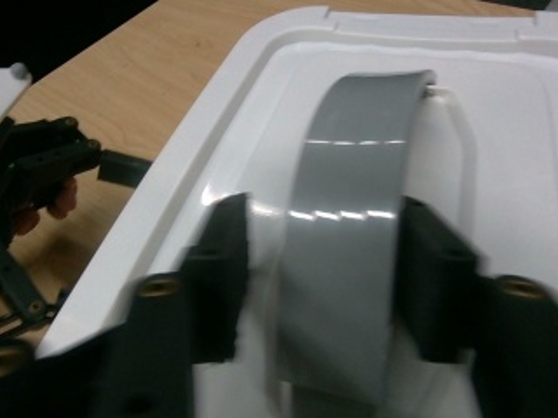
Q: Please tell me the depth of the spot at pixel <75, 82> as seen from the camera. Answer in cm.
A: 44.5 centimeters.
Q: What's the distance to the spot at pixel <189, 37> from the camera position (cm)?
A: 46.2 centimeters.
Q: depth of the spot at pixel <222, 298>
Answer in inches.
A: 3.1 inches.
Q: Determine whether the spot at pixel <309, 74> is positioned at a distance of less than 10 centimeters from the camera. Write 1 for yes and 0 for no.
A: 0
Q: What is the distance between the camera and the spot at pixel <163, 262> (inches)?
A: 5.8 inches.
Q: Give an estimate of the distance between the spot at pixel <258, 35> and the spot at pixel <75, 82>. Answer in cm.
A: 33.6 centimeters.
